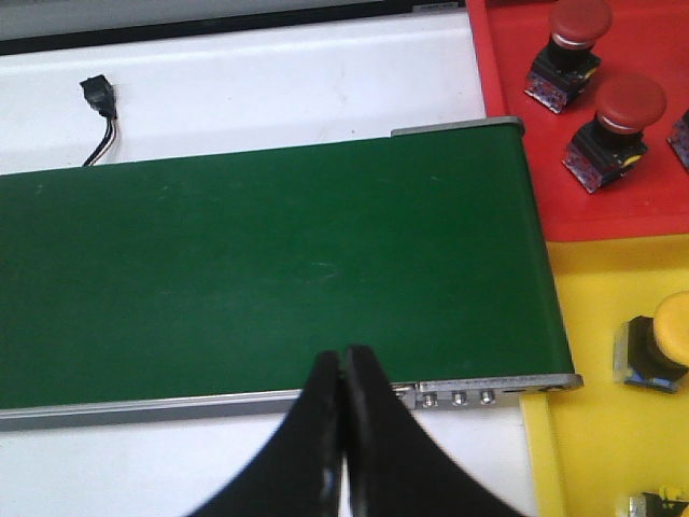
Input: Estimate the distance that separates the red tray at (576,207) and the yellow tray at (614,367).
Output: 111 mm
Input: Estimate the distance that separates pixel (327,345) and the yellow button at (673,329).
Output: 167 mm
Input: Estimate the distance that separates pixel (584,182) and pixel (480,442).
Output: 188 mm
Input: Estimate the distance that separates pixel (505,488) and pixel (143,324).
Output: 222 mm
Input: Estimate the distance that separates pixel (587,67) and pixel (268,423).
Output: 319 mm
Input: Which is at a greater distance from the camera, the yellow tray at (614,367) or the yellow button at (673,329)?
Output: The yellow tray
